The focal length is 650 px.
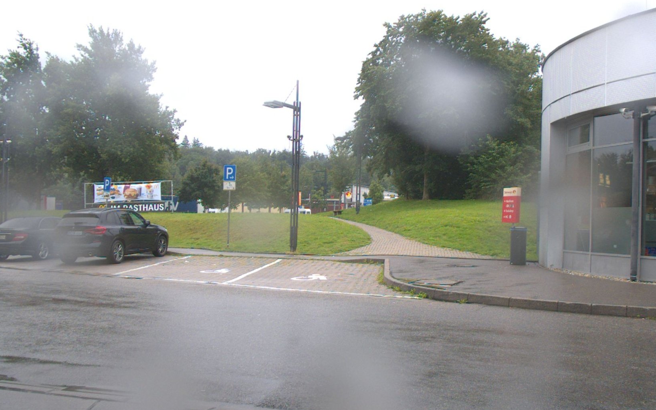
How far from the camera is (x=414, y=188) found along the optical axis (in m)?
50.1

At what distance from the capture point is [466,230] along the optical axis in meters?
27.8

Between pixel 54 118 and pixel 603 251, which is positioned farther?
pixel 54 118

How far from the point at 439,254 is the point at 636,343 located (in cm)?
1233

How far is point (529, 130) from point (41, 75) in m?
39.3

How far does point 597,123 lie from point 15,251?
59.6 feet

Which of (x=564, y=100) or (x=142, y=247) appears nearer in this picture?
(x=564, y=100)

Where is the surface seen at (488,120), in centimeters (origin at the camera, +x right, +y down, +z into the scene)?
(1140, -572, 4557)

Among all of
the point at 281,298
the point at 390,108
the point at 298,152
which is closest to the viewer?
the point at 281,298

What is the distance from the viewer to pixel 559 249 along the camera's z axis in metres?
16.7

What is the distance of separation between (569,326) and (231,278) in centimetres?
913

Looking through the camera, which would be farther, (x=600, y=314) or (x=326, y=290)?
(x=326, y=290)

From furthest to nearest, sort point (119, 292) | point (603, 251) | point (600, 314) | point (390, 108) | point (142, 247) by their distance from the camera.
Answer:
point (390, 108)
point (142, 247)
point (603, 251)
point (119, 292)
point (600, 314)

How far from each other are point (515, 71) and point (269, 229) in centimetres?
2219

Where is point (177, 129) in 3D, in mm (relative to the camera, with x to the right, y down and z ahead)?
(-12662, -6073, 55116)

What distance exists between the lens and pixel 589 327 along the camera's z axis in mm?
8725

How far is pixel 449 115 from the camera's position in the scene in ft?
134

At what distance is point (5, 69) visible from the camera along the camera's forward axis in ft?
182

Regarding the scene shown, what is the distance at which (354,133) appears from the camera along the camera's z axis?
44266 millimetres

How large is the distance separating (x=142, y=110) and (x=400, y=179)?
21382 mm

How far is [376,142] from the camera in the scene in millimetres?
47940

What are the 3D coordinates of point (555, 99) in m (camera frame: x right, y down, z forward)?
(5.89, -2.60, 16.62)

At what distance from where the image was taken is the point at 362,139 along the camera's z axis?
145 ft
